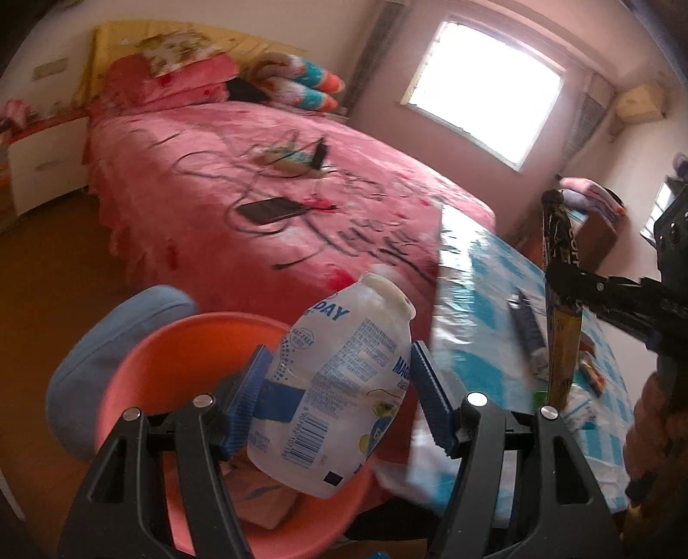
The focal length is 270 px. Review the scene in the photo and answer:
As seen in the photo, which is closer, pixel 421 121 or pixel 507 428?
pixel 507 428

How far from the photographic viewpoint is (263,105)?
1.423 m

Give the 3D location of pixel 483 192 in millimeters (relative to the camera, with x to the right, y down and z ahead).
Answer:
(1460, -900, 2294)

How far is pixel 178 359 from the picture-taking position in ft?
0.643

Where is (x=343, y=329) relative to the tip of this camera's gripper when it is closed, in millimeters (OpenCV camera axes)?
(1, -16, -33)

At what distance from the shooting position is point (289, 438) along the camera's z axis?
3.08 inches

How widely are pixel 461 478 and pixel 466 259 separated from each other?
354 millimetres

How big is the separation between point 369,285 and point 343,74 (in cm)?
322.4

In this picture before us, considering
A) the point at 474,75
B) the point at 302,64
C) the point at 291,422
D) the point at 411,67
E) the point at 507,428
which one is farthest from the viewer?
the point at 411,67

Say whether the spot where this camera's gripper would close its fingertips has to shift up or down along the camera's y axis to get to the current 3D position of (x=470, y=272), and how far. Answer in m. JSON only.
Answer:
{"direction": "up", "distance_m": 0.045}

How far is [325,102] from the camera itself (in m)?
1.773

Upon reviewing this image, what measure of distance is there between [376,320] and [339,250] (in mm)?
313

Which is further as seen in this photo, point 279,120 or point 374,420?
point 279,120

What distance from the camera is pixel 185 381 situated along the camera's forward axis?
21.4 cm

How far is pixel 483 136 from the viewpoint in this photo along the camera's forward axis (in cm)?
214.2

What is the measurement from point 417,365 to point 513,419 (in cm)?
4.6

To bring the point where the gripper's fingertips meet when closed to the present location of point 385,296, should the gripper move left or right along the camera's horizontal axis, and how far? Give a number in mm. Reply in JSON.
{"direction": "right", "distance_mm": 20}

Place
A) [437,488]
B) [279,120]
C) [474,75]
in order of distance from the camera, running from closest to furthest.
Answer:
1. [437,488]
2. [279,120]
3. [474,75]

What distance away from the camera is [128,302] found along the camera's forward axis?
209 mm

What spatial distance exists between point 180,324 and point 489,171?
9.238 ft

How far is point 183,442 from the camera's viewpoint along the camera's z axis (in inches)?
2.00

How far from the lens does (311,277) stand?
1.094 feet

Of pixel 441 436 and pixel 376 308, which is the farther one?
pixel 376 308

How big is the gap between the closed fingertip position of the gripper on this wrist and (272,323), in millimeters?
115

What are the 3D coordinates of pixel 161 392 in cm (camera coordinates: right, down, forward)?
(-16.2, 10.1, 18.3)

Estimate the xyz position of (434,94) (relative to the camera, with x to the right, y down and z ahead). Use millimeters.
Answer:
(1019, -2011, 2190)

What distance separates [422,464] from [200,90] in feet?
5.213
